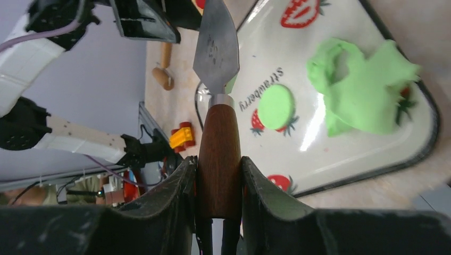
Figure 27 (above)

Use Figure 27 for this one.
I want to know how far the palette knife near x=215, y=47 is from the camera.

roughly 19.2 cm

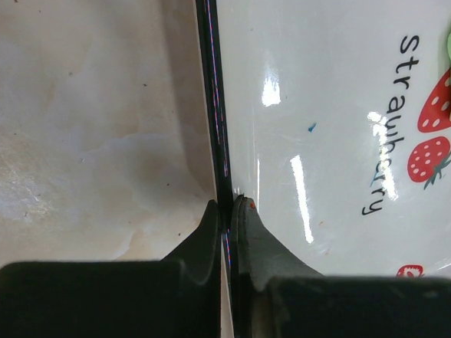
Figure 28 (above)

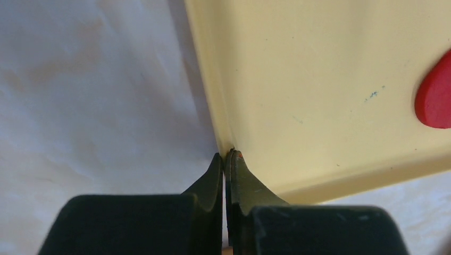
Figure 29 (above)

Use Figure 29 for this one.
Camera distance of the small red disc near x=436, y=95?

roughly 15.0 cm

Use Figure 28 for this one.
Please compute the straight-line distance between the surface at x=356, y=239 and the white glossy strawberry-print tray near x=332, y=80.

roughly 11.6 cm

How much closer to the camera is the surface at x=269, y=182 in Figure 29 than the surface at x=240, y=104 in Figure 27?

22.6 cm

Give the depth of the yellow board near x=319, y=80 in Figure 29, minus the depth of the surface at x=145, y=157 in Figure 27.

-54.7 cm

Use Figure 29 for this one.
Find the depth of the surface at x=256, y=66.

roughly 12.6 cm

